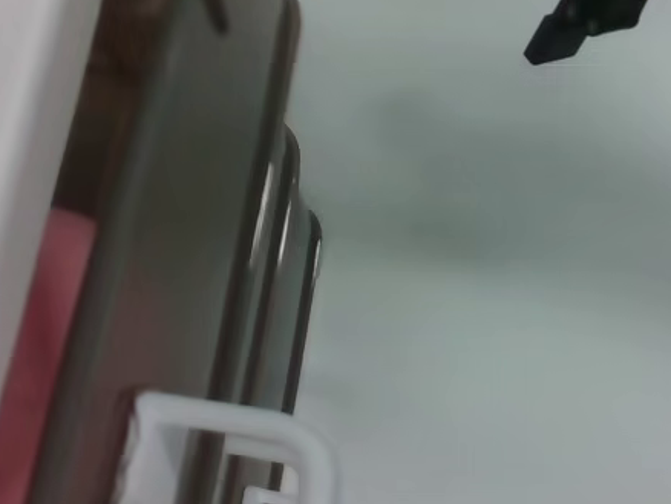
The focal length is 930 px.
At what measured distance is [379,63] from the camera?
446 mm

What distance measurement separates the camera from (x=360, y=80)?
445mm

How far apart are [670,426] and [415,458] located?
0.111 metres

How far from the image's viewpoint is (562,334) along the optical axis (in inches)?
16.43

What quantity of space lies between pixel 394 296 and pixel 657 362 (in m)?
0.119

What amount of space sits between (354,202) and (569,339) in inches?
4.51

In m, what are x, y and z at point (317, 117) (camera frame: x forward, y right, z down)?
(0.442, -0.008, -0.064)

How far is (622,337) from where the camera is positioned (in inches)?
16.38

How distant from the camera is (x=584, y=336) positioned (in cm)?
41.7

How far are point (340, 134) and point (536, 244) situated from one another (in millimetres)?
104

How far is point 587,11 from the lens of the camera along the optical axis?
298mm

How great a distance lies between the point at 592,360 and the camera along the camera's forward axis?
1.360 ft

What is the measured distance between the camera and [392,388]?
41.6 cm

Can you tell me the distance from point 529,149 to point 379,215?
0.251 ft

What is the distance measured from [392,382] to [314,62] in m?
0.156

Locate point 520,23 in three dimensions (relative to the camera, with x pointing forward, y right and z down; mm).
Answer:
(445, 88, -109)

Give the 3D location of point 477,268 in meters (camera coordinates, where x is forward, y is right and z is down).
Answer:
(0.425, 0.064, 0.008)

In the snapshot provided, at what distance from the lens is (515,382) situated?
1.357 feet
